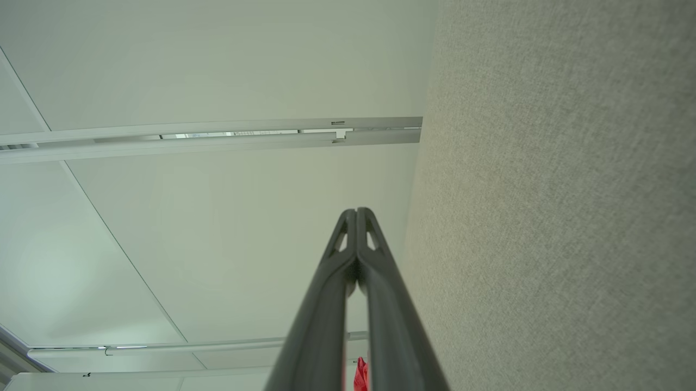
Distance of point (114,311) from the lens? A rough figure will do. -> 1.02 m or so.
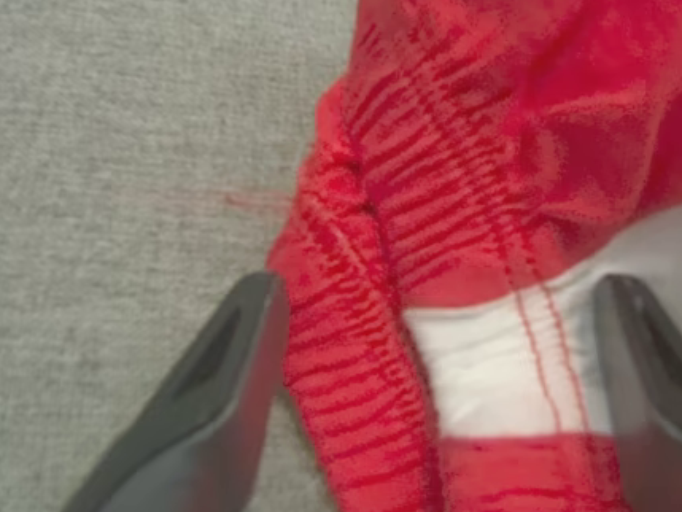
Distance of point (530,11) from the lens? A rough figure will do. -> 0.10 m or so.
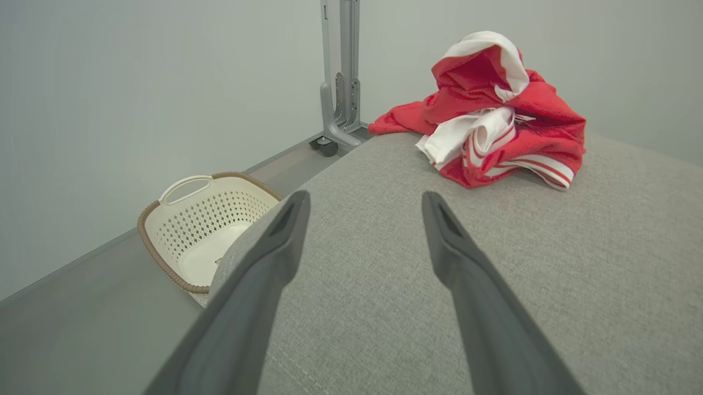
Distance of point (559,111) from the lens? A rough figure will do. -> 0.25 m or so.
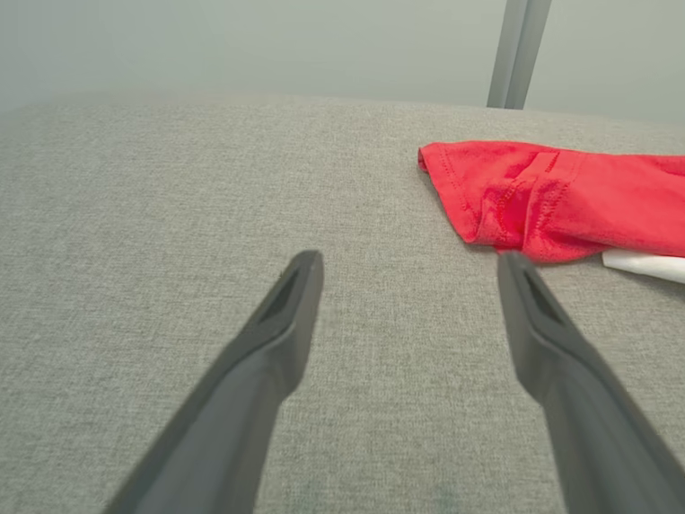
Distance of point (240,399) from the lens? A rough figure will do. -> 0.07 m or so.
